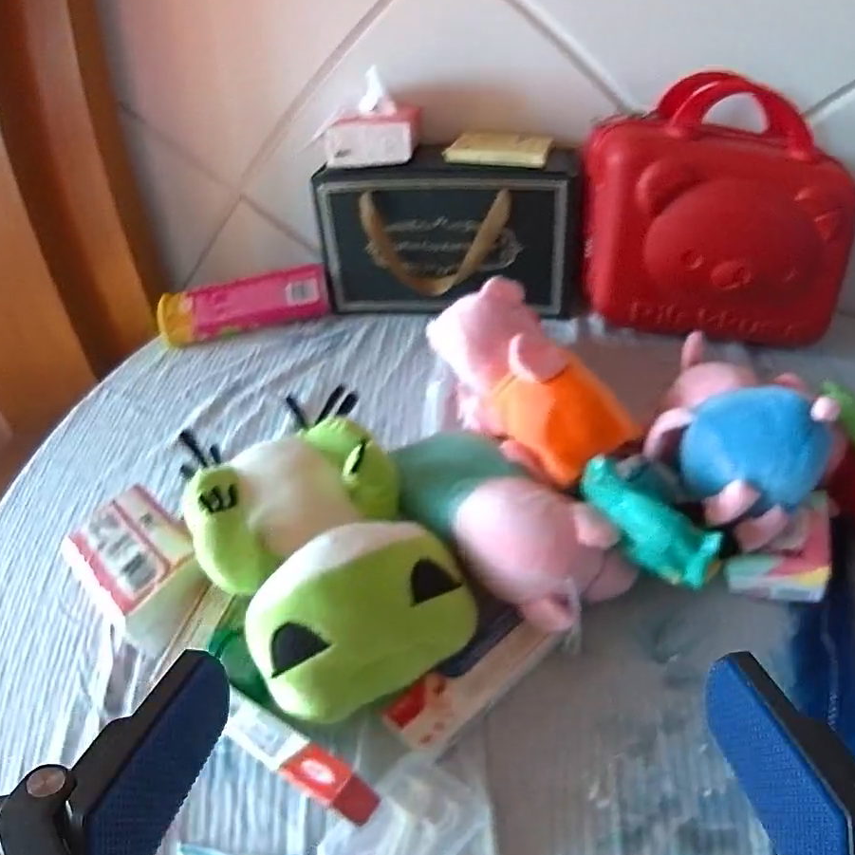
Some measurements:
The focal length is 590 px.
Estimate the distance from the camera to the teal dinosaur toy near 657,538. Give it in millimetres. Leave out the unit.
325
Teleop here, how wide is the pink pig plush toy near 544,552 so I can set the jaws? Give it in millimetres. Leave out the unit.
67
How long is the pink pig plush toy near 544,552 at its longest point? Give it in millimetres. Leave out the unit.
167
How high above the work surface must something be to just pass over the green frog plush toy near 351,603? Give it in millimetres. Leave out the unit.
120
